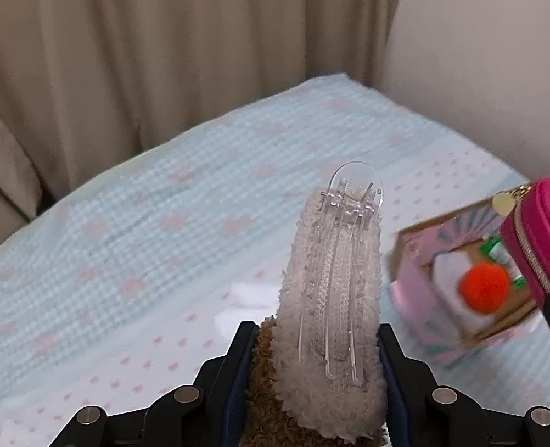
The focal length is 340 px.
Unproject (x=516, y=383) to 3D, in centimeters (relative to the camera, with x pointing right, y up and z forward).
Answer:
(34.9, -23.0, 35.5)

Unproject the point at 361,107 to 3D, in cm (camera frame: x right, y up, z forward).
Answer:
(21.1, 29.8, 79.7)

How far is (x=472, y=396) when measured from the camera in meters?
0.358

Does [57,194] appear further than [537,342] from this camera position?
Yes

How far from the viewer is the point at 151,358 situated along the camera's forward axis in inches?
17.73

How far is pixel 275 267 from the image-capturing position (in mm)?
541

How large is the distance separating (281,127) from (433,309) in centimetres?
53.2

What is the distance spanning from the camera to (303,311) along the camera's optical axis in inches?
4.27

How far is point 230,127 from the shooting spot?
74.0 cm

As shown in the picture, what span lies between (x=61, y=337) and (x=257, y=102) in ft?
2.199

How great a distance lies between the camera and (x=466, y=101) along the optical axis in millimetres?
752

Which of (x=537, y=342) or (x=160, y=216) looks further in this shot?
(x=160, y=216)

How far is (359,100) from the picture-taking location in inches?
32.04

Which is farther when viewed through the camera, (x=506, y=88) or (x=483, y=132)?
(x=483, y=132)

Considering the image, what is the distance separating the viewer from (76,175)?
69.7 centimetres

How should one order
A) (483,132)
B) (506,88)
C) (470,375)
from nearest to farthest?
(470,375), (506,88), (483,132)

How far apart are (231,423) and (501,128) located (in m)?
0.902

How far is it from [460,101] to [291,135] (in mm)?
479

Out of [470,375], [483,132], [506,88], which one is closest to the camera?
[470,375]

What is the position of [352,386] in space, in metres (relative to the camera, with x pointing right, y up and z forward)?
(0.022, -0.047, 0.086)

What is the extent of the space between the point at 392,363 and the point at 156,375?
1.447 feet

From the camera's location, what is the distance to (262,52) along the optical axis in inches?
31.24

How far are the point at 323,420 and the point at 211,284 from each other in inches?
18.25
